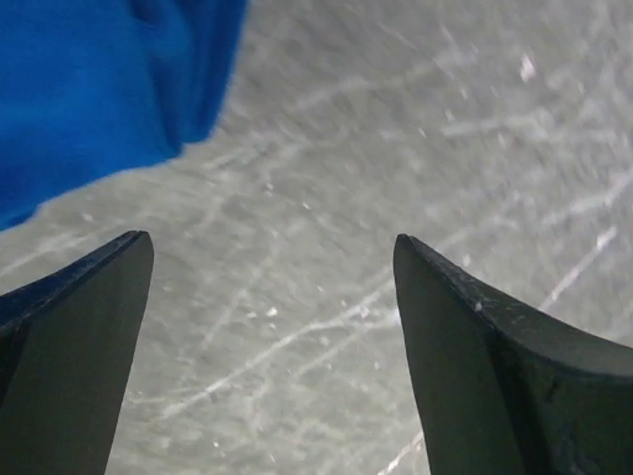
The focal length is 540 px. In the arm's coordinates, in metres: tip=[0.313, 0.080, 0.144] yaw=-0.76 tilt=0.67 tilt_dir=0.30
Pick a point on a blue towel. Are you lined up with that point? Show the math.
Blue towel: at (8, 15)
Going straight down, the gripper lands at: (184, 136)
Error right in the image ≈ -0.073 m
Error up in the image ≈ 0.058 m
Image right, in the arm's axes = (cos(yaw), sin(yaw)) = (cos(-0.76), sin(-0.76)) = (0.725, -0.689)
Image up, in the arm's axes = (-sin(yaw), cos(yaw)) = (0.689, 0.725)
Move = error right × image right + error up × image up = -0.073 × (0.725, -0.689) + 0.058 × (0.689, 0.725) = (-0.013, 0.092) m
Target = tip + move = (0.313, 0.080) + (-0.013, 0.092) = (0.300, 0.172) m
Distance to move = √((-0.013)² + 0.092²) = 0.093 m
Lined up (within 0.02 m)? 0.093 ≥ 0.02, so no
